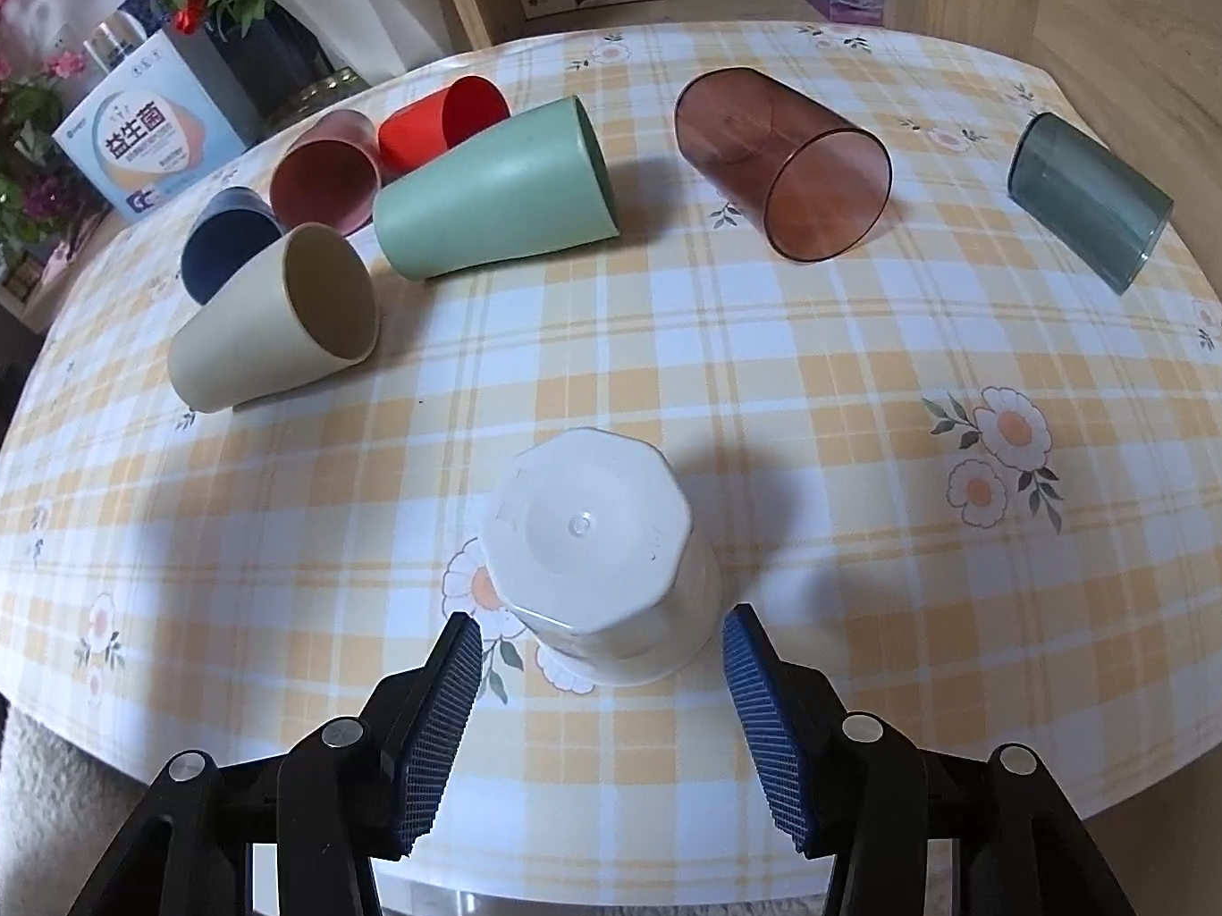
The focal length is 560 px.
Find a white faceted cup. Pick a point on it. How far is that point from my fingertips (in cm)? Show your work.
Where the fingertips would meet: at (599, 646), depth ≈ 12.9 cm
White faceted cup: at (606, 561), depth ≈ 11.9 cm
Ahead = object depth - fingertip depth = 11.9 - 12.9 = -1.0 cm
Right of the fingertips ≈ 0.1 cm
Down from the fingertips ≈ -2.2 cm
Total distance = √(ahead² + right² + down²) = √((-1.0)² + 0.1² + (-2.2)²) = 2.4 cm
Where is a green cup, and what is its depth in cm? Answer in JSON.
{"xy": [499, 195], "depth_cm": 20.7}
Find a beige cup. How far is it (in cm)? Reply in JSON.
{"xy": [275, 320], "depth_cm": 19.3}
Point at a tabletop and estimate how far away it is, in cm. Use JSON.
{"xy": [785, 365], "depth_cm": 20.6}
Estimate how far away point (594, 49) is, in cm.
35.1
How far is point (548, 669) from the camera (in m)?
0.178
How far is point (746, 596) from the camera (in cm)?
17.5
